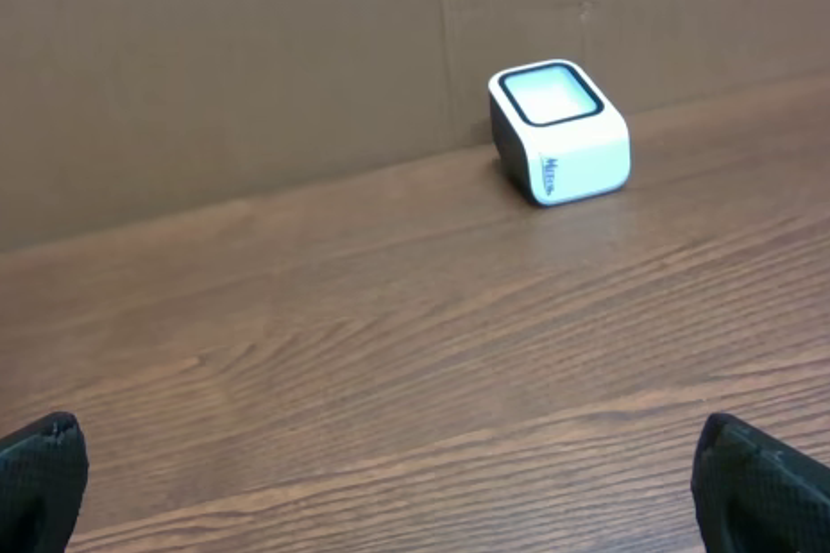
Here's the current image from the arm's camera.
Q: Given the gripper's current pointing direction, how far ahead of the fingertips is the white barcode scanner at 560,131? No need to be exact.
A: 39 centimeters
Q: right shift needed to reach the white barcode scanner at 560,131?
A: yep
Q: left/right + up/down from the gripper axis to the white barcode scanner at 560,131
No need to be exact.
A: 15 centimeters right, then 6 centimeters down
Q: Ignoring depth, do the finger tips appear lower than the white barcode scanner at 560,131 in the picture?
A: yep
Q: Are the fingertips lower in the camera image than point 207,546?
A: nope
